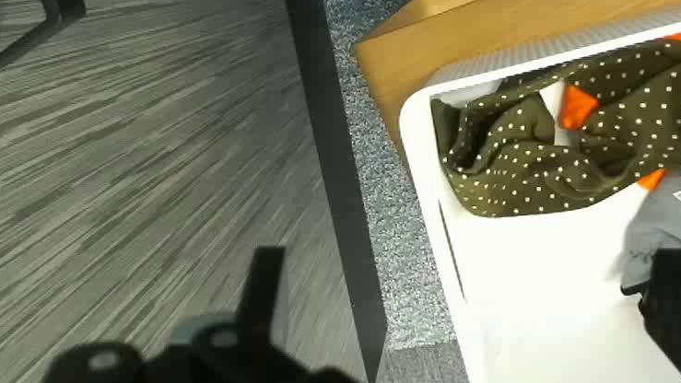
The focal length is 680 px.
Distance between the point at <112, 203> and the dotted green cloth @ <597, 128> please
A) 0.69 m
B) 1.18 m
C) 2.01 m
D) 0.40 m
=> D) 0.40 m
Determine whether the point at <435, 88> or the dotted green cloth @ <597, 128> is closer to the camera.
A) the dotted green cloth @ <597, 128>
B) the point at <435, 88>
=> B) the point at <435, 88>
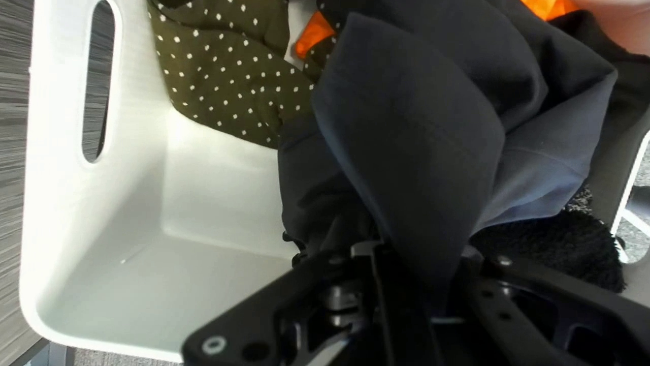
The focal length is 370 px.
Distance between the polka-dot olive cloth @ <228, 75> and the point at <154, 166> please
A) 0.30 m
B) 0.12 m
C) 0.19 m
=> B) 0.12 m
Determine whether the point at <149, 236> or the polka-dot olive cloth @ <228, 75> is closer to the camera.
A) the point at <149, 236>
B) the polka-dot olive cloth @ <228, 75>
=> B) the polka-dot olive cloth @ <228, 75>
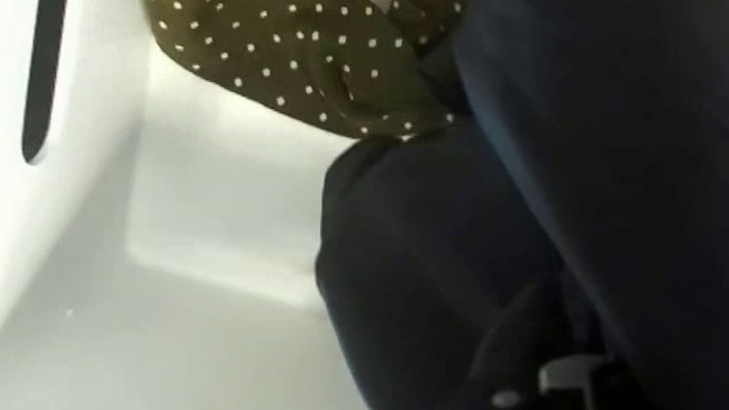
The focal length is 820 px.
Distance between the box floor @ <212, 240> and the point at <181, 367> please
A) 0.03 m
B) 0.05 m
C) 0.08 m
=> C) 0.08 m
Determine whether the box floor @ <212, 240> or the point at <402, 53> is closer to the camera.
A) the point at <402, 53>
B) the box floor @ <212, 240>
=> A) the point at <402, 53>
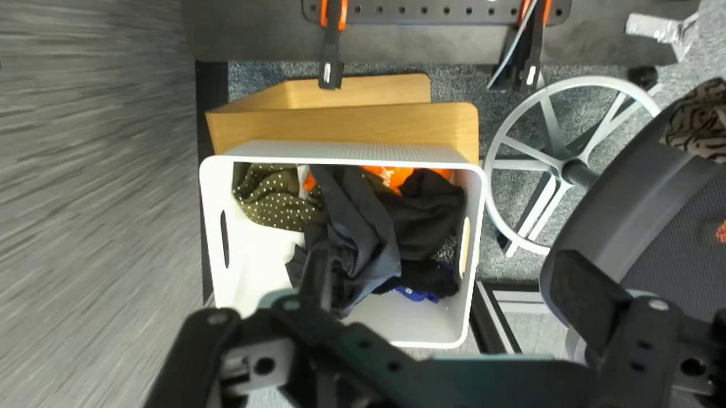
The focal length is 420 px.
Distance between the point at <180, 318> and the dotted olive cloth @ <278, 198> please
A) 1.46 m
B) 0.69 m
=> B) 0.69 m
Determine whether the point at <691, 93> or the dotted olive cloth @ <278, 198> is closer to the camera.
A) the point at <691, 93>
B) the dotted olive cloth @ <278, 198>
=> A) the point at <691, 93>
